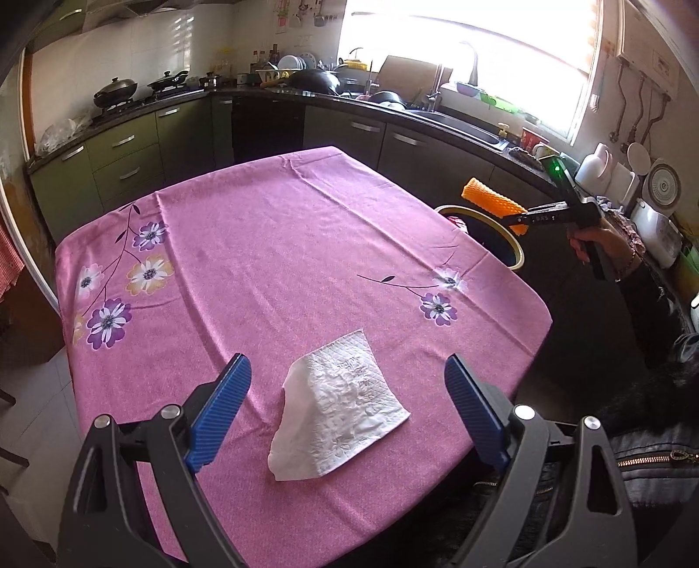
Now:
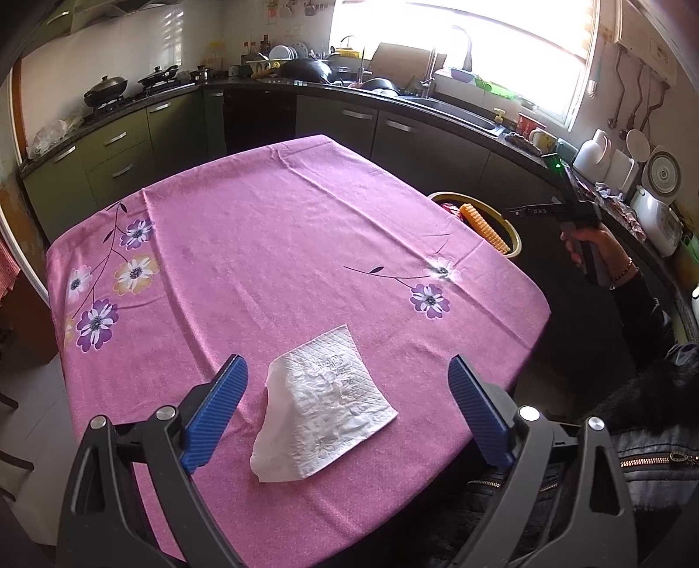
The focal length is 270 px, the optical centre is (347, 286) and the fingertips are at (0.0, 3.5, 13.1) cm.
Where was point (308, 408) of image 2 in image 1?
[327, 407]
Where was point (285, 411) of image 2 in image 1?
[305, 410]
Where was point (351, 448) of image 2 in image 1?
[366, 447]
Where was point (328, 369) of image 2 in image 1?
[346, 371]
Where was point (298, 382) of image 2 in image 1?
[319, 381]
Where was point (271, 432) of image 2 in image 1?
[291, 430]
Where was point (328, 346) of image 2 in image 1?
[346, 348]
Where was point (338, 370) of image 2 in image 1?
[355, 371]
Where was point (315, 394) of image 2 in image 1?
[334, 393]
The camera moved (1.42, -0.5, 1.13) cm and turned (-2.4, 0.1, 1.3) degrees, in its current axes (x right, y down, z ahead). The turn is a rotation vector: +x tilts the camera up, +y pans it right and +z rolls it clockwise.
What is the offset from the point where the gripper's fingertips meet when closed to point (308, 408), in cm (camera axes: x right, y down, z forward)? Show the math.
In image 1: (327, 407)
Lens distortion: too large to triangulate
Depth ~ 16.6 cm
Right of the camera ~ -2.6 cm
Down from the camera ~ 8.2 cm
From the fingertips = (right, down, depth) - fingertips = (-2.6, 8.2, 16.6) - (0.0, 3.5, 13.1) = (-2.6, 4.7, 3.5) cm
Is that point where the fingertips would close? no
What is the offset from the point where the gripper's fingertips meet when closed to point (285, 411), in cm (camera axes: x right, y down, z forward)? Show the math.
In image 1: (305, 410)
Lens distortion: too large to triangulate
Depth ~ 15.7 cm
Right of the camera ~ -4.0 cm
Down from the camera ~ 8.1 cm
From the fingertips = (right, down, depth) - fingertips = (-4.0, 8.1, 15.7) - (0.0, 3.5, 13.1) = (-4.0, 4.6, 2.6) cm
Is that point where the fingertips would close? no
